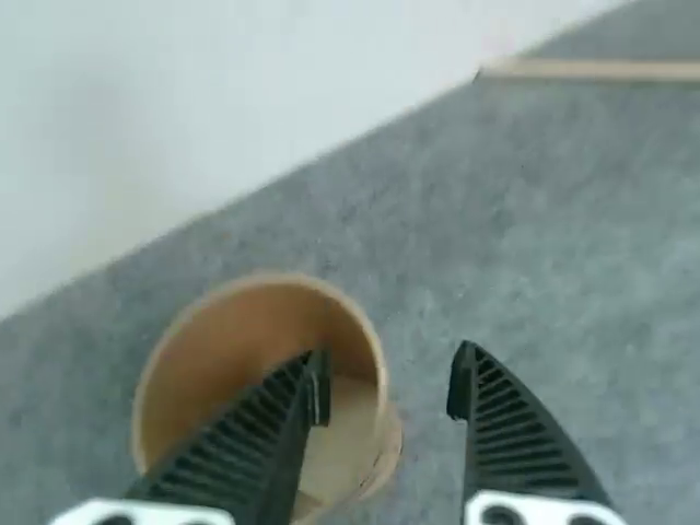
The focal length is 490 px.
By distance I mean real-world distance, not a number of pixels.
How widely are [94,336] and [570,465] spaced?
257mm

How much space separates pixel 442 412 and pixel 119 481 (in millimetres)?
150

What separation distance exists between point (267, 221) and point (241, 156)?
3.8 centimetres

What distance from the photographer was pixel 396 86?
26.7 cm

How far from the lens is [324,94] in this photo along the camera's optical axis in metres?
0.25

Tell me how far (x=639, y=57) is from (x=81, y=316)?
1.107 ft

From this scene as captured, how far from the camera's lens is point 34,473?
0.781 ft

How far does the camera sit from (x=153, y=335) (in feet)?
0.85

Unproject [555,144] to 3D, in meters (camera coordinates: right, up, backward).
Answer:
(0.099, 0.061, -0.256)

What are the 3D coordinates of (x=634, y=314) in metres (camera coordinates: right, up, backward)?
(0.114, -0.021, -0.208)

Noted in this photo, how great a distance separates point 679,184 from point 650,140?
0.03 metres

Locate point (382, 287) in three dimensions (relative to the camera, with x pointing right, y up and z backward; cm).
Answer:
(0.9, -1.2, -24.1)

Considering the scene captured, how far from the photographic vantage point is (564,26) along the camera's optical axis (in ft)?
0.91

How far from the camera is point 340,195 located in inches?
10.78

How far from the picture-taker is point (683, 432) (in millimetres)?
184

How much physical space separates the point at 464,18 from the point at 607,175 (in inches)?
4.15

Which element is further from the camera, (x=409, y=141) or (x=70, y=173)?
(x=409, y=141)

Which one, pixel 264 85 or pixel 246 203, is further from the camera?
pixel 246 203

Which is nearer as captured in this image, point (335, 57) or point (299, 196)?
point (335, 57)

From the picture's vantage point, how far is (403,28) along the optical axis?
0.24m

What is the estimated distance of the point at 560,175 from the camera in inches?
9.70
